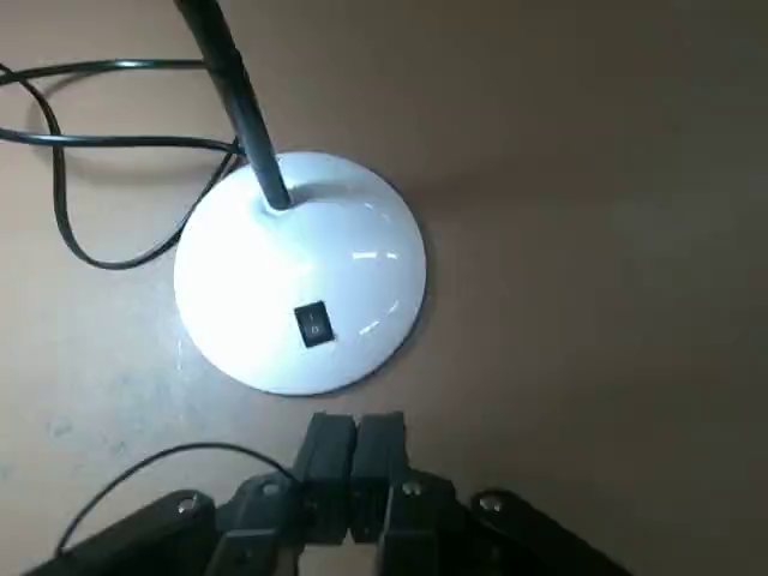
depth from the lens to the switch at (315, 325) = 24.6 centimeters
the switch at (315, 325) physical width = 1.6 centimeters
